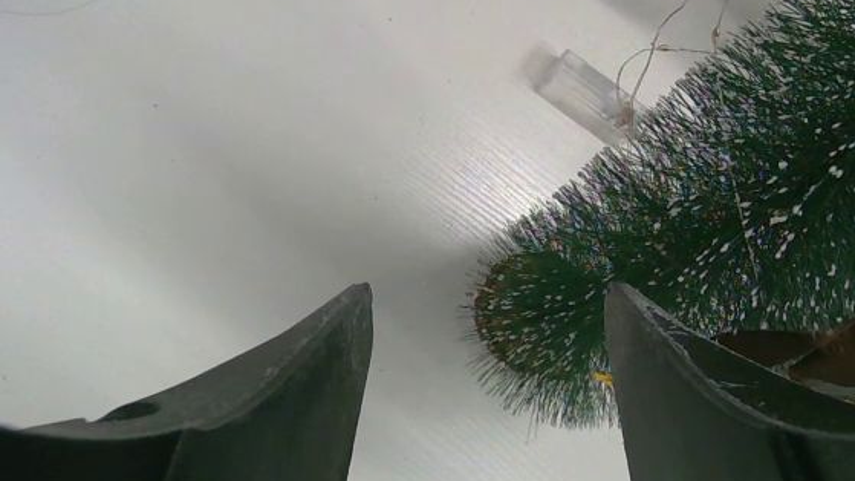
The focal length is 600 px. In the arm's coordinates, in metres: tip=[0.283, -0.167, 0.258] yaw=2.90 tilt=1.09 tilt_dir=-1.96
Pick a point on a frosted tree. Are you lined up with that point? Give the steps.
Frosted tree: pixel (796, 160)
Going straight down, the gripper lands at: (385, 322)
Gap right in the picture ≈ 0.072 m
Gap up in the picture ≈ 0.033 m
Picture right, in the arm's axes = (cos(yaw), sin(yaw)) = (cos(2.90), sin(2.90)) = (-0.971, 0.239)
Picture up, in the arm's axes = (-sin(yaw), cos(yaw)) = (-0.239, -0.971)
Move = gap right × picture right + gap up × picture up = 0.072 × (-0.971, 0.239) + 0.033 × (-0.239, -0.971) = (-0.078, -0.015) m
New position = tip + move = (0.283, -0.167) + (-0.078, -0.015) = (0.205, -0.182) m
Distance to move = √((-0.078)² + (-0.015)²) = 0.079 m
Lined up (within 0.02 m)? 0.079 ≥ 0.02, so no
